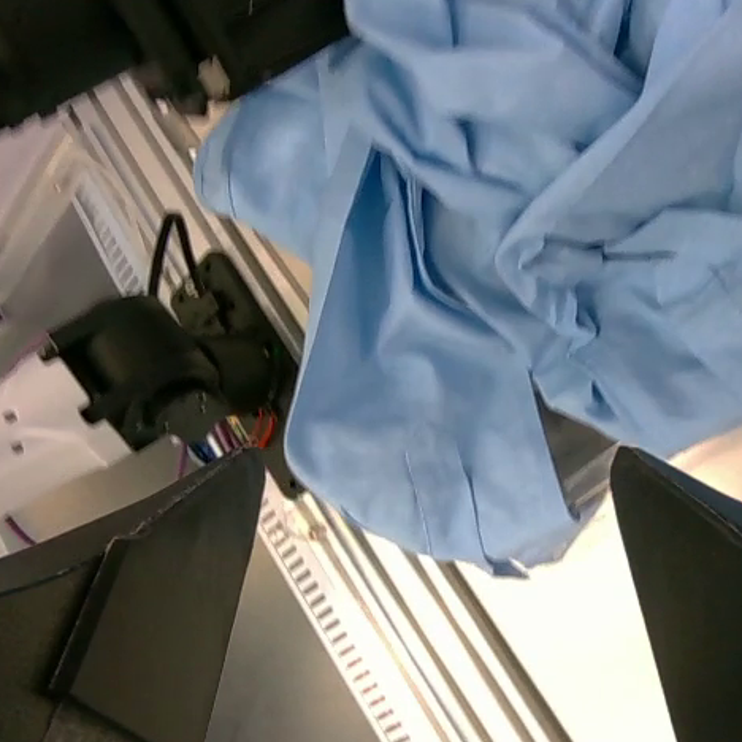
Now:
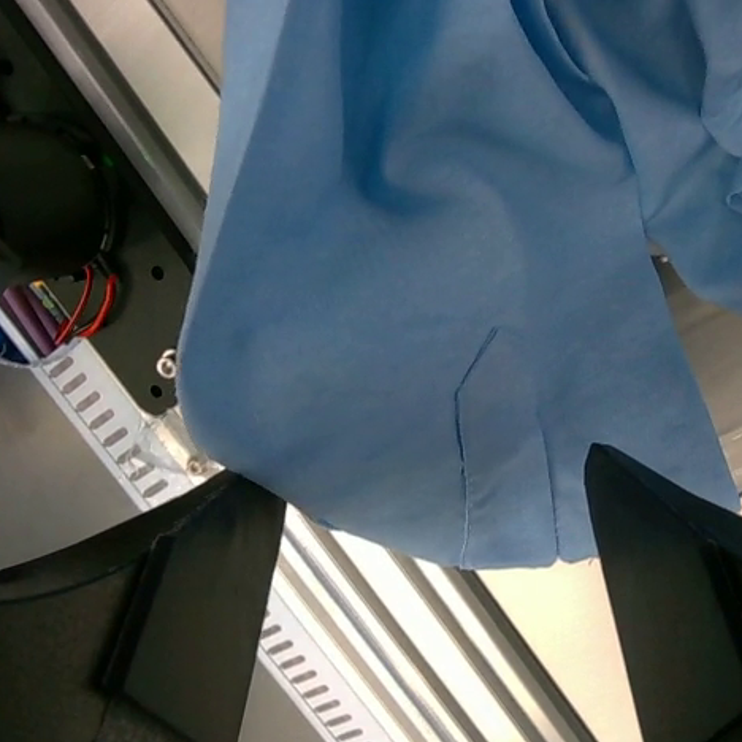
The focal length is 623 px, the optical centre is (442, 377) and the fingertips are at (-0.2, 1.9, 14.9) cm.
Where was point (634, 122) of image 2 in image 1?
[501, 325]
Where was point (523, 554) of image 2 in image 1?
[463, 547]
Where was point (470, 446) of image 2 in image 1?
[416, 479]
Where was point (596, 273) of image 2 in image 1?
[499, 396]
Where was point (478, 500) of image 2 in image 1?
[428, 510]
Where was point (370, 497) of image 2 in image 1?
[371, 505]
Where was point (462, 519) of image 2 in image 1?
[420, 520]
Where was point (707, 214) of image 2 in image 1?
[558, 365]
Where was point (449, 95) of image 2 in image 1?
[403, 322]
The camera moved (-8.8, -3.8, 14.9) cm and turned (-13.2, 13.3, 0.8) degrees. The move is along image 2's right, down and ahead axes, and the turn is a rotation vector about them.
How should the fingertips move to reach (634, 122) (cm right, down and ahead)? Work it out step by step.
Same point in image 1: (501, 325)
Lens distortion: small
Corrected for the turn = (501, 325) rotated by (13.2, -13.3, -0.8) degrees = (353, 174)
Disparity in x = 353 - 634 = -281 px
Pixels from centre = 353 - 442 = -89 px
Depth = (focal length * move right - pixels from centre * move ahead) / disparity = (623 * (-8.8) - (-89) * 14.9) / (-281) = (-5482.4 - (-1326.1)) / (-281) = -4156.3 / (-281) = 14.8 cm
Right of the camera = (x - centre x) * depth / focal length = (634 - 442) * 14.8 / 623 = 4.6 cm
Down from the camera = (y - centre y) * depth / focal length = (122 - 377) * 14.8 / 623 = -6.1 cm
Offset = (right, down, depth) - fingertips = (4.6, -6.1, 14.8) - (-0.2, 1.9, 14.9) = (4.8, -8.0, -0.1) cm
Between the fingers? no
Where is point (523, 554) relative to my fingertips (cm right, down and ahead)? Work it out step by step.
Same point in image 1: (463, 547)
Lens distortion: small
Corrected for the turn = (463, 547) rotated by (13.2, -13.3, -0.8) degrees = (319, 401)
Disparity in x = 319 - 523 = -204 px
Pixels from centre = 319 - 442 = -123 px
Depth = (focal length * move right - pixels from centre * move ahead) / disparity = (623 * (-8.8) - (-123) * 14.9) / (-204) = (-5482.4 - (-1832.7)) / (-204) = -3649.7 / (-204) = 17.9 cm
Right of the camera = (x - centre x) * depth / focal length = (523 - 442) * 17.9 / 623 = 2.3 cm
Down from the camera = (y - centre y) * depth / focal length = (554 - 377) * 17.9 / 623 = 5.1 cm
Offset = (right, down, depth) - fingertips = (2.3, 5.1, 17.9) - (-0.2, 1.9, 14.9) = (2.5, 3.2, 3.0) cm
Between the fingers? no
